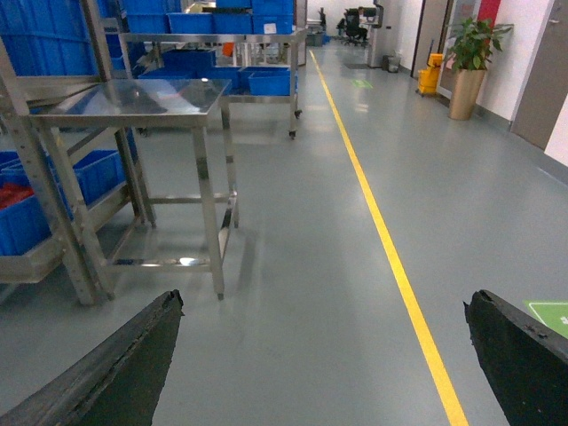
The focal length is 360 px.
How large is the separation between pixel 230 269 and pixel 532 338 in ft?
5.451

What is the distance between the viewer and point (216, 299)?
1.516 m

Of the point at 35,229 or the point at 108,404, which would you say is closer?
the point at 108,404

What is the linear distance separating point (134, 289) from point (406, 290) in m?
1.194

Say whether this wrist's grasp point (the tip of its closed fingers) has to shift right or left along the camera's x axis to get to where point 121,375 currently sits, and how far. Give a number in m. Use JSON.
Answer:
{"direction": "left", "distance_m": 0.042}

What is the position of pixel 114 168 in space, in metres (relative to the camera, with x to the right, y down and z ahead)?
(-0.932, -0.278, 1.890)

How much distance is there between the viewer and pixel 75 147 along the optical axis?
1.253 meters

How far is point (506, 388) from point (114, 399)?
0.288ft

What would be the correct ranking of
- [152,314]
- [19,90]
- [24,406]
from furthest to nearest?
1. [19,90]
2. [152,314]
3. [24,406]

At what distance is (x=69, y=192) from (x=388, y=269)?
1358 millimetres

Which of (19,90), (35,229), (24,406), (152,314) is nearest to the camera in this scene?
(24,406)

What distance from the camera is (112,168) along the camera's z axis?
6.124 feet

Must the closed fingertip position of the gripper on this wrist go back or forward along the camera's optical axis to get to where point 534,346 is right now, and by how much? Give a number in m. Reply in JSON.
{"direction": "back", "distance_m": 0.024}

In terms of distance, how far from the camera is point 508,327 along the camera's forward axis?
84 millimetres

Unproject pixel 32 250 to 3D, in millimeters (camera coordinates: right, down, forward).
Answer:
(-862, 102, 1186)

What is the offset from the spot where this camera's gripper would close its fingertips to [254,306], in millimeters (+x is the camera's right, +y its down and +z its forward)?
(-159, 336, 1379)

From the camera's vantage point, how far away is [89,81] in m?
1.530

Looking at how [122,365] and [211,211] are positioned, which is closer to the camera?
[122,365]

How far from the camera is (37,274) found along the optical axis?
1204 millimetres

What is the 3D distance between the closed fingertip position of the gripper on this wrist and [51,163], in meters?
1.375

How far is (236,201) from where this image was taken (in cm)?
191.2

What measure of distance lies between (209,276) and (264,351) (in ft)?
1.656

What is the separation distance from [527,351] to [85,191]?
72.03 inches

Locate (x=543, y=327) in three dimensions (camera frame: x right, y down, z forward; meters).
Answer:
(0.063, 0.027, 0.089)

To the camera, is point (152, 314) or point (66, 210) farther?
point (66, 210)

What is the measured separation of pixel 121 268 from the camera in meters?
1.407

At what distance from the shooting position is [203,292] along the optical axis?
5.082ft
